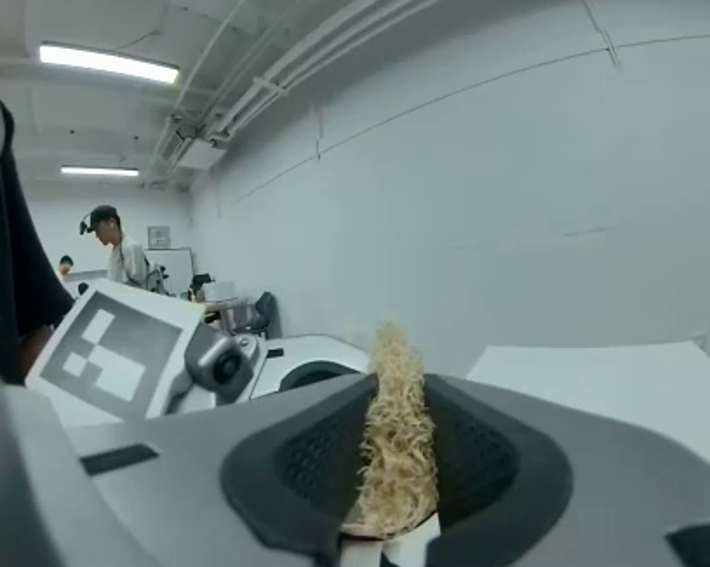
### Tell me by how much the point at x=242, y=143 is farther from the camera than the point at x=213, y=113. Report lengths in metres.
About 0.68 m

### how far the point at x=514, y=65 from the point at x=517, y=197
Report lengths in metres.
About 0.89 m

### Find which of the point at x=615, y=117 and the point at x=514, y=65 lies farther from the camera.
The point at x=514, y=65

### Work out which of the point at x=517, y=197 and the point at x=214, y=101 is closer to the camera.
The point at x=517, y=197

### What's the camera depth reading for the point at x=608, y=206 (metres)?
About 0.97 m

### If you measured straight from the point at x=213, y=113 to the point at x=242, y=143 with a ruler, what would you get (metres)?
About 0.69 m

